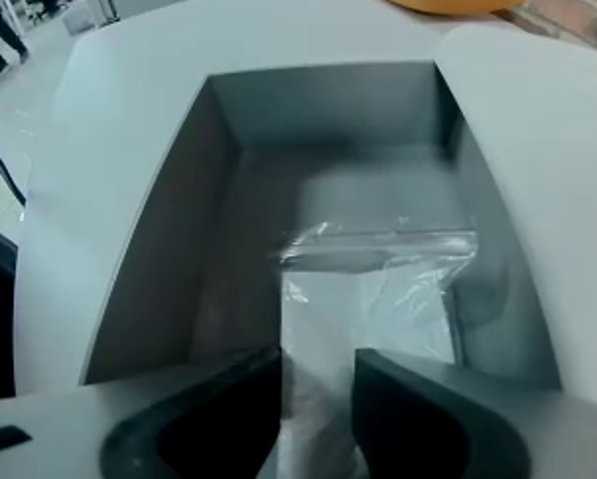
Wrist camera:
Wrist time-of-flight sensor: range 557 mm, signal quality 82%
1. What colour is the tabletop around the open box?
The tabletop is white.
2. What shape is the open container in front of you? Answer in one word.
Rectangular
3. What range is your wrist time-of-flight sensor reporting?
My wrist time-of-flight sensor is reporting a range of 557 mm.
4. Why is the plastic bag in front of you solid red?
It isn't red; it's clear.
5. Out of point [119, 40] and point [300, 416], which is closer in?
Point [300, 416] is closer to the camera.
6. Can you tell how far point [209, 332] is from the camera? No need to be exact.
Point [209, 332] sits about 5 inches away.
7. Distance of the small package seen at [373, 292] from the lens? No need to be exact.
5 inches or so.
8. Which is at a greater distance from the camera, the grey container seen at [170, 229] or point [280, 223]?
It's point [280, 223].
